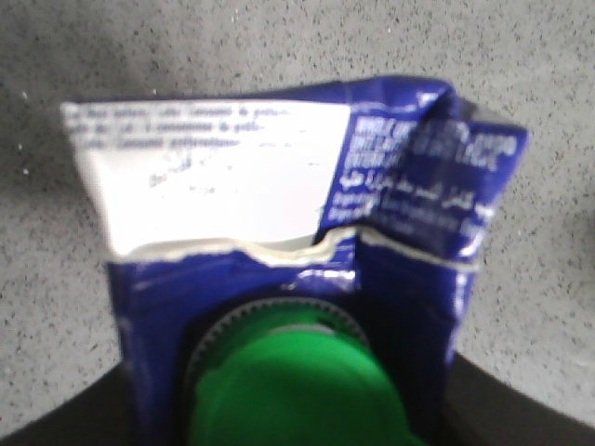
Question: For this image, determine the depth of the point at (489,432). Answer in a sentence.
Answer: Looking through the camera, the point at (489,432) is about 0.064 meters away.

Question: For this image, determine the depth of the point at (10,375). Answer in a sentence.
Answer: Looking through the camera, the point at (10,375) is about 0.242 meters away.

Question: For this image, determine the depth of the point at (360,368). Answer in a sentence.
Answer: Looking through the camera, the point at (360,368) is about 0.069 meters away.

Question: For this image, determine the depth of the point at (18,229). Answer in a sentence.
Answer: Looking through the camera, the point at (18,229) is about 0.251 meters away.

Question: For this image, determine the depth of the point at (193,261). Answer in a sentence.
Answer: Looking through the camera, the point at (193,261) is about 0.070 meters away.

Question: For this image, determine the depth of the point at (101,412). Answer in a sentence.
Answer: Looking through the camera, the point at (101,412) is about 0.070 meters away.

